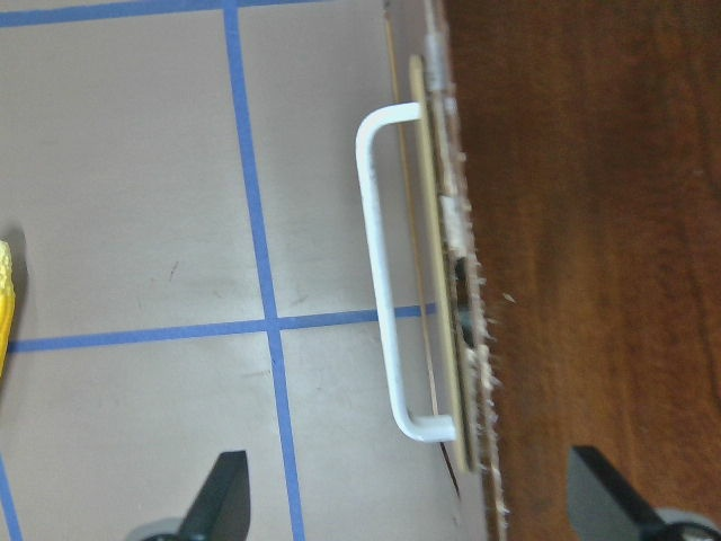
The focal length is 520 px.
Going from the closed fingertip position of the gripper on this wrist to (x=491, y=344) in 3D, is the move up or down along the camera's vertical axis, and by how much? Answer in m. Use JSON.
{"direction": "up", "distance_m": 0.030}

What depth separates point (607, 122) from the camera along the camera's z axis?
189 millimetres

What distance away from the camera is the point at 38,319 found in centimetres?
41.4

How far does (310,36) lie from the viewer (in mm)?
379

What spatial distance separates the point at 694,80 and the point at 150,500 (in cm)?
48.0

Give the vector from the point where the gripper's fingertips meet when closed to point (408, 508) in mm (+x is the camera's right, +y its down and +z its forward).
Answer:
(27, 150, 299)

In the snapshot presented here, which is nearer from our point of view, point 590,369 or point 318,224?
point 590,369

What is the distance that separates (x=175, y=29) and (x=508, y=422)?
1.135 feet

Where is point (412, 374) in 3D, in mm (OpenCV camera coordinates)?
(41, 85, 434)

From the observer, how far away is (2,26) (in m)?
0.371

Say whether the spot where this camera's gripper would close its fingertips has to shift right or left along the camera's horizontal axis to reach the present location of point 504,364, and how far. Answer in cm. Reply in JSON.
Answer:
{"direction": "right", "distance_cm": 4.3}

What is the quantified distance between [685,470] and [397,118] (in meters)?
0.195

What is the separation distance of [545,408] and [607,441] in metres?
0.031

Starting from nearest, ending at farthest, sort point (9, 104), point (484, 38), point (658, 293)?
point (484, 38) < point (658, 293) < point (9, 104)

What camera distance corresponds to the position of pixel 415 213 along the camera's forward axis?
1.295ft

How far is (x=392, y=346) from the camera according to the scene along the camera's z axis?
0.904 ft

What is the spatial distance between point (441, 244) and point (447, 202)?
22mm

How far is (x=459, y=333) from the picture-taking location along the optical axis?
0.741ft

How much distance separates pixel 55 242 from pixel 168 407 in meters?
0.157

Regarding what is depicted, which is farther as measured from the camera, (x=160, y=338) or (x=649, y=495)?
(x=160, y=338)

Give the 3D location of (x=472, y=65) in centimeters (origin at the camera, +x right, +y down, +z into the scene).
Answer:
(3.8, -7.3, 18.3)

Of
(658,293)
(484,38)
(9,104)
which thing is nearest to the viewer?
(484,38)

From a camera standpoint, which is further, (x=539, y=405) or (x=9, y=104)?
(x=9, y=104)

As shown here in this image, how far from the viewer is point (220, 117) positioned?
38.8 centimetres

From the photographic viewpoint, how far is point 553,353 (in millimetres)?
205

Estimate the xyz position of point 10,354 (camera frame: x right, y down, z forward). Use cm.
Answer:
(-28.3, 6.6, 41.8)

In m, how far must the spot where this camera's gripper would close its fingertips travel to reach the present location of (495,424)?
0.064
